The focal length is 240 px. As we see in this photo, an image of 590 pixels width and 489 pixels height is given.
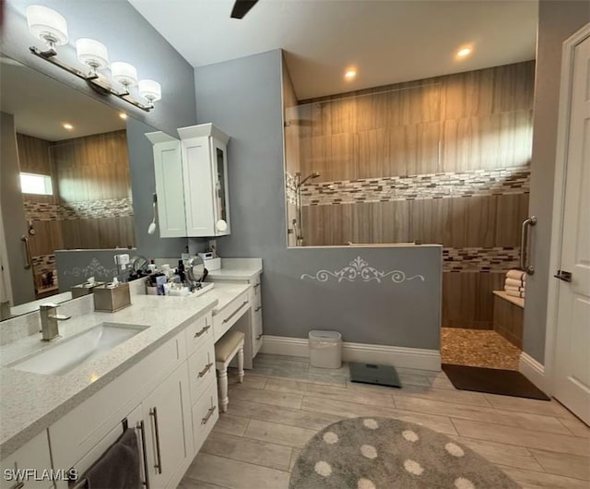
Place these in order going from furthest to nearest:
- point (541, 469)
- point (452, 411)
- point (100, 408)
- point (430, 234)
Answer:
point (430, 234)
point (452, 411)
point (541, 469)
point (100, 408)

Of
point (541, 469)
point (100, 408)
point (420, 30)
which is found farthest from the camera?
point (420, 30)

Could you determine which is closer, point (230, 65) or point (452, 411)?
point (452, 411)

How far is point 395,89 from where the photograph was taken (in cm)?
303

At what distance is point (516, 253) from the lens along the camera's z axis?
288 cm

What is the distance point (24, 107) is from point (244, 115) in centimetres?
163

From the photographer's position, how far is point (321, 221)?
3.34 metres

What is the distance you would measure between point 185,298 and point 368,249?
1583 millimetres

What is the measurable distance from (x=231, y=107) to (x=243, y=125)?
0.23m

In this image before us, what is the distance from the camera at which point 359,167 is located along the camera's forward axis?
3273 mm

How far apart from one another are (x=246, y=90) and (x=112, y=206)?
1.67 metres

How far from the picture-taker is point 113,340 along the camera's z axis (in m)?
1.21

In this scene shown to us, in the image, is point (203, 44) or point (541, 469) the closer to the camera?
point (541, 469)

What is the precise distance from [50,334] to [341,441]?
1633 millimetres

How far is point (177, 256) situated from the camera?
213cm

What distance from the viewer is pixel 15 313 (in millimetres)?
1087

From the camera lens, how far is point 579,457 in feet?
4.41

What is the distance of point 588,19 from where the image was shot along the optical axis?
150 cm

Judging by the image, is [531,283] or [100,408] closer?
[100,408]

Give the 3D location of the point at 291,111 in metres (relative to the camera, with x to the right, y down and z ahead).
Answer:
(-0.04, -1.48, 2.68)

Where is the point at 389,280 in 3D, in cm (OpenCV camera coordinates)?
(87, 33, 221)

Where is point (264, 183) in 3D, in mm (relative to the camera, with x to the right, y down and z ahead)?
(-310, -615, 2418)

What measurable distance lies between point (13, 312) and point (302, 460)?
5.30 feet
